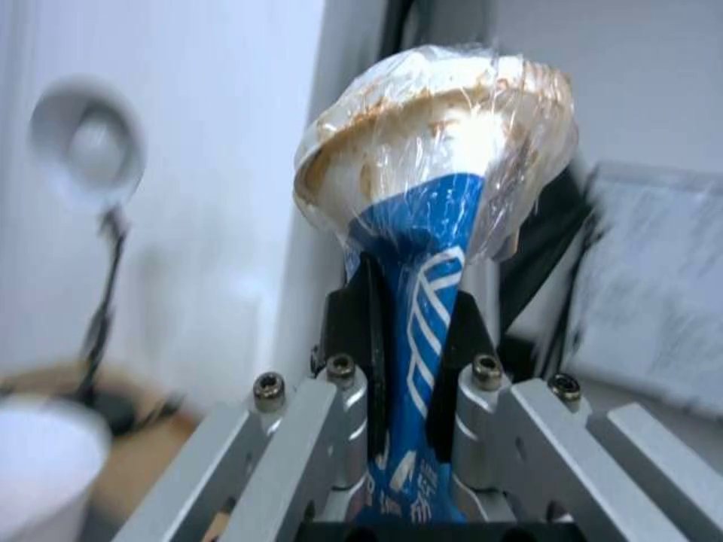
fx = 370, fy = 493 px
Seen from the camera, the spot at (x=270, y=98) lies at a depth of 72.3cm.
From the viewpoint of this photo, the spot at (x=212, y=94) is 76.7cm away.
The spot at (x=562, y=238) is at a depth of 111.5cm.
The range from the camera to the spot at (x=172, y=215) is 79.7cm.
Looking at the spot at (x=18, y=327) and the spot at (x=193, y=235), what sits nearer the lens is the spot at (x=193, y=235).
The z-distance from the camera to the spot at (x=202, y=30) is 78.2cm.
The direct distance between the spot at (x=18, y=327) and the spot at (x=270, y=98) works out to 84.9cm.
